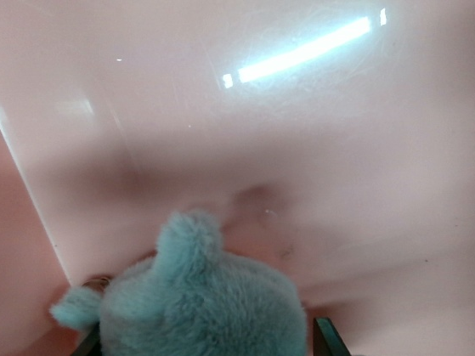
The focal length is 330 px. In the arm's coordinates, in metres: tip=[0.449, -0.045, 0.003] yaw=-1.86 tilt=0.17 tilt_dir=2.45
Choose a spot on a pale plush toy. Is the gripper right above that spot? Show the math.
Pale plush toy: pixel (203, 324)
Going straight down, the gripper lands at: (218, 316)
Offset right in the image: about 0.000 m
Offset up in the image: about 0.027 m (measured parallel to the ground, though from here the point appears below the landing spot)
Image right, in the arm's axes = (cos(yaw), sin(yaw)) = (cos(-1.86), sin(-1.86)) = (-0.285, -0.958)
Image up, in the arm's axes = (-sin(yaw), cos(yaw)) = (0.958, -0.285)
Move = offset right * image right + offset up * image up = 0.000 * (-0.285, -0.958) + 0.027 * (0.958, -0.285) = (0.026, -0.008) m
Target = tip + move = (0.449, -0.045) + (0.026, -0.008) = (0.475, -0.053) m
Distance to move = sqrt(0.026^2 + (-0.008)^2) = 0.027 m
Lined up (within 0.02 m)? 0.027 >= 0.02, so no
